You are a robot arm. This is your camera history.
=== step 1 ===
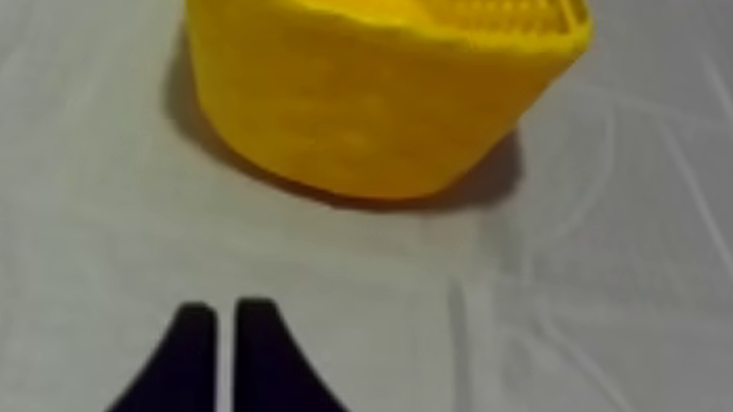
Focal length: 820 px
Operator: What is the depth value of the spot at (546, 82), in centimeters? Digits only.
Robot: 33.6
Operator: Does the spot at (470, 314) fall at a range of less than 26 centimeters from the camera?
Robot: No.
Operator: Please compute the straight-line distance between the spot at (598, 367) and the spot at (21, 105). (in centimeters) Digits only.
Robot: 29.5
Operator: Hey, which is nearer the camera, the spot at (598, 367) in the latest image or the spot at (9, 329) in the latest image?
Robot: spot at (9, 329) in the latest image
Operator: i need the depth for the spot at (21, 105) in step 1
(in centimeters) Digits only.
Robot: 35.7
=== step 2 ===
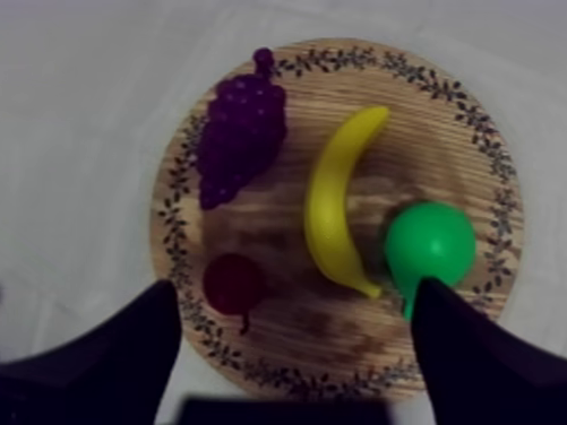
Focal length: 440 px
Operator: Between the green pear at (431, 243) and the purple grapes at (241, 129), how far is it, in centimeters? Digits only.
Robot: 15.5
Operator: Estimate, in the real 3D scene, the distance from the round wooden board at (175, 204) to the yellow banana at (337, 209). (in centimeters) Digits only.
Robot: 13.8
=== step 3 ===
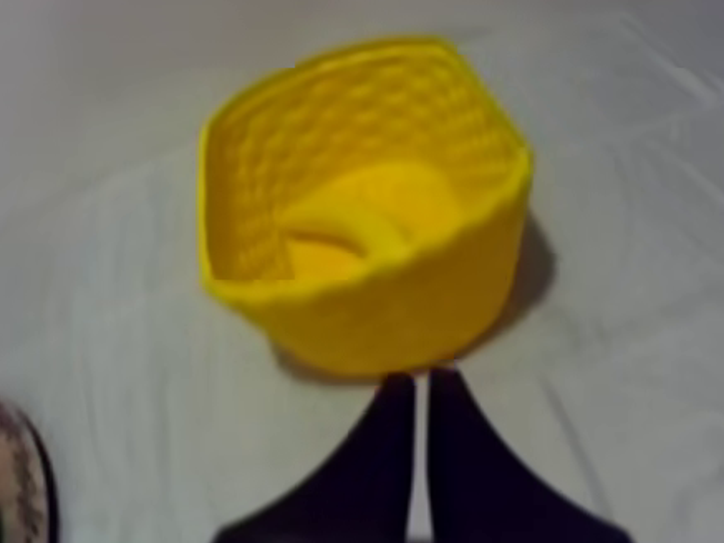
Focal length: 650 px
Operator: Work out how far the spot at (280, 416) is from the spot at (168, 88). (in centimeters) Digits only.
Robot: 35.6
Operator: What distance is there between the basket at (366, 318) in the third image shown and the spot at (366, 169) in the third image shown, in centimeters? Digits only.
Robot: 21.2
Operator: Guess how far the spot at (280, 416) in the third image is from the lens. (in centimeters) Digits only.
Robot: 37.8
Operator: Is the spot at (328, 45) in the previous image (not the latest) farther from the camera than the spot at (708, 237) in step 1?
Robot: No.
